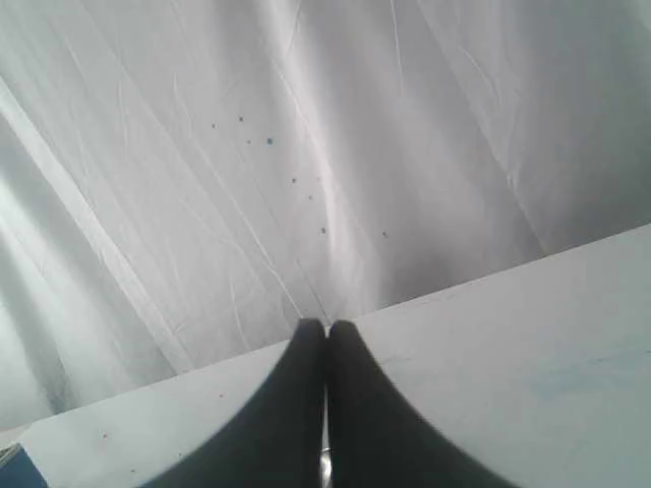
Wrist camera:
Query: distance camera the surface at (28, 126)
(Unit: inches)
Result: About 33in
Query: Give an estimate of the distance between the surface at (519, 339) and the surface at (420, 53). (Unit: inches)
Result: About 15in
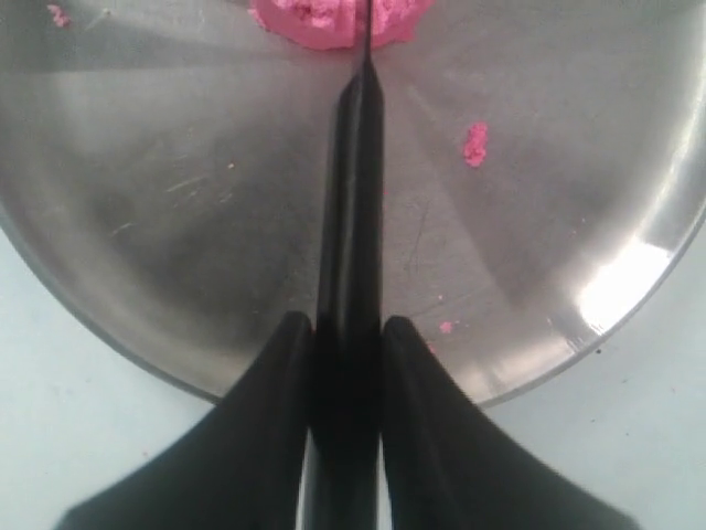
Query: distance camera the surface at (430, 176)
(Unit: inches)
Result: About 7in
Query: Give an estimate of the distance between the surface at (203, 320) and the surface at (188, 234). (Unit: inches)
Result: About 1in
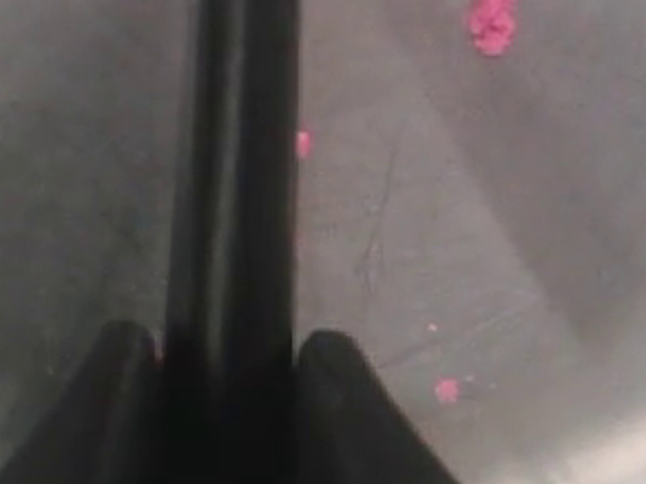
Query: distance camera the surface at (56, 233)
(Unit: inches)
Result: About 6in
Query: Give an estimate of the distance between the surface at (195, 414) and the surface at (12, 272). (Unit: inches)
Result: About 3in
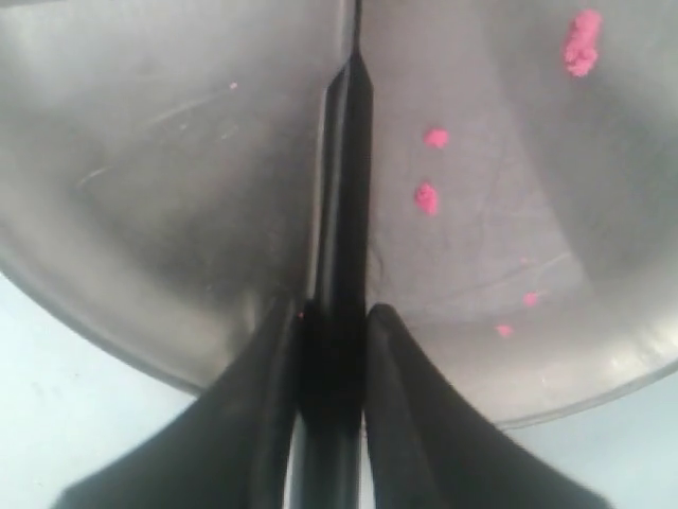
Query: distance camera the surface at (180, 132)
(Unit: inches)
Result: About 4in
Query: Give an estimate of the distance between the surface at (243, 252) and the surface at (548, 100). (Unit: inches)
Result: About 3in
